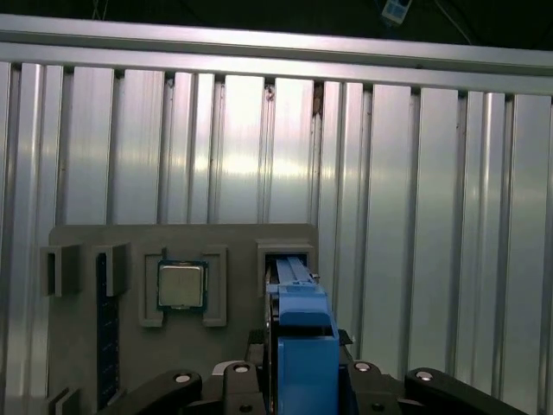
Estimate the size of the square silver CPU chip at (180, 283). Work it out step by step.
Actual span ≈ 3.5 cm
Edge pixels: (179, 309), (182, 262)
Span in the image = √((182 - 179)² + (309 - 262)²) = 47 px
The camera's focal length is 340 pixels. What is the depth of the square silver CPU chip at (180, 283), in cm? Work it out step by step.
Depth = focal length × actual span / span in the image = 340 × 3.5 / 47 = 25.3 cm
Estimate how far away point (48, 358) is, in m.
0.268
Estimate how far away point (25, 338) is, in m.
0.268
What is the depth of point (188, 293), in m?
0.251
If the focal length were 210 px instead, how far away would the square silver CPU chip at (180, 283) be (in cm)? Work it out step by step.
Depth = focal length × actual span / span in the image = 210 × 3.5 / 47 = 15.6 cm
